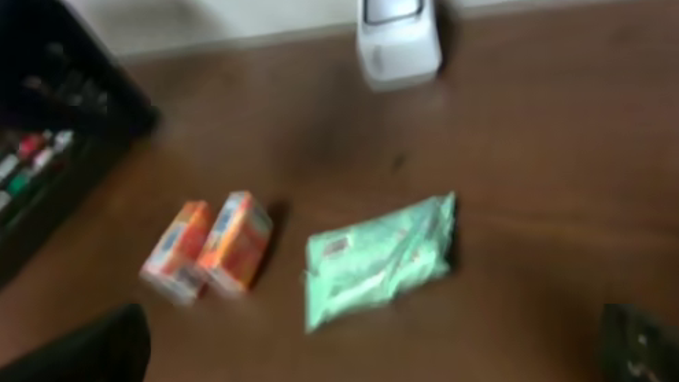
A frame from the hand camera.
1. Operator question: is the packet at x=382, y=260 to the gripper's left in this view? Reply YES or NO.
NO
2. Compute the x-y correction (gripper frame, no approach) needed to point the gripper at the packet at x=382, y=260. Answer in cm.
It's 1.1 cm to the right and 13.1 cm down.
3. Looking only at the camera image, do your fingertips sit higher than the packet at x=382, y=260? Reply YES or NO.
NO.
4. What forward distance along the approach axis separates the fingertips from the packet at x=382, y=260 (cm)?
21.4 cm in the pointing direction.
